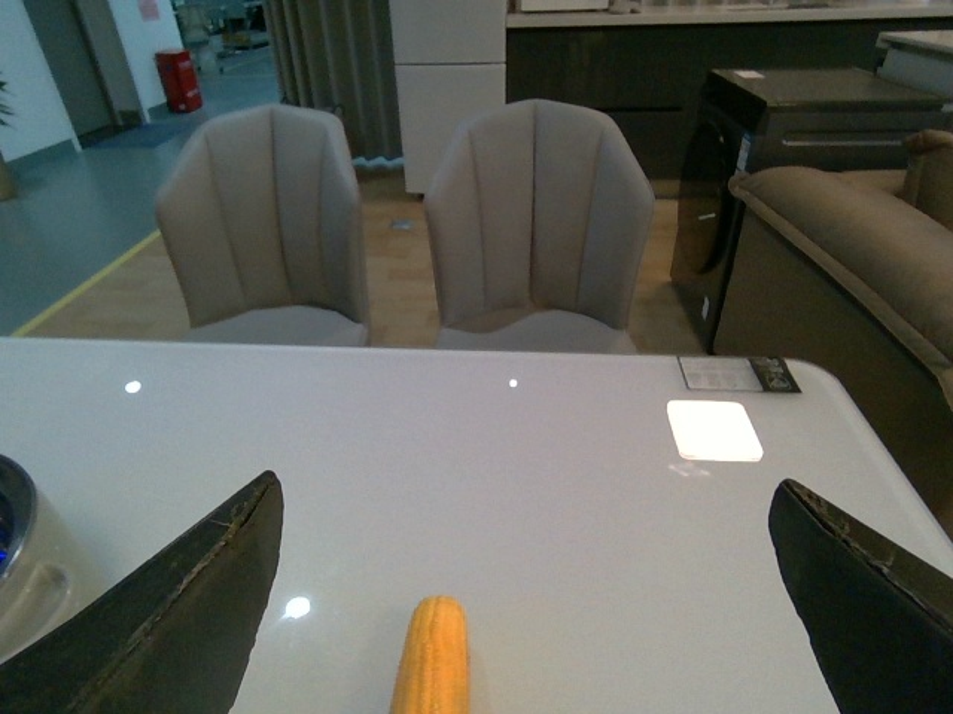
**How far are the tips of the gripper jaws from the corn? A rough figure will do. Tell me briefly.**
Roughly 307mm.

